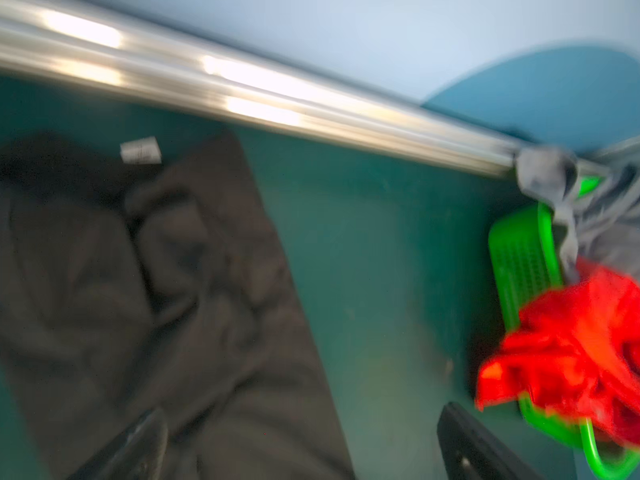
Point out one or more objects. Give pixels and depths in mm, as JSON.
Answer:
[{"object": "white label", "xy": [140, 150], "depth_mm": 234}]

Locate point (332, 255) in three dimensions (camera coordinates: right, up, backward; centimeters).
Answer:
(1.3, -1.8, -31.3)

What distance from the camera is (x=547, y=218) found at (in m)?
0.354

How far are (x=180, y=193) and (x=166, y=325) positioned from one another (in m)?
0.113

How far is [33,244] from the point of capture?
0.624 feet

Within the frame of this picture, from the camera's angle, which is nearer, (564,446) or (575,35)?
(575,35)

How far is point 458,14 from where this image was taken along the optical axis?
233 mm

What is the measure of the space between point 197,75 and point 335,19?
11.5 centimetres

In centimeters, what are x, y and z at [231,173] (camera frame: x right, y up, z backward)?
(-9.2, 6.3, -27.0)

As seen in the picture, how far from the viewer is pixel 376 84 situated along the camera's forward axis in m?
0.284

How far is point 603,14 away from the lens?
0.255m

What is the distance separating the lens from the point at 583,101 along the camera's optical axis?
14.05 inches

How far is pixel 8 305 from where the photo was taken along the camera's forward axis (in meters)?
0.178

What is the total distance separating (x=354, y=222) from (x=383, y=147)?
0.284 ft

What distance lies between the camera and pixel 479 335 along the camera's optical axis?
0.411m

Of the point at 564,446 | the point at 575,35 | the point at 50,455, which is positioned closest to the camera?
the point at 50,455

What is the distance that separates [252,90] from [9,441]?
0.297 m

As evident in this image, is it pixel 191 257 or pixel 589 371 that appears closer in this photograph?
pixel 191 257
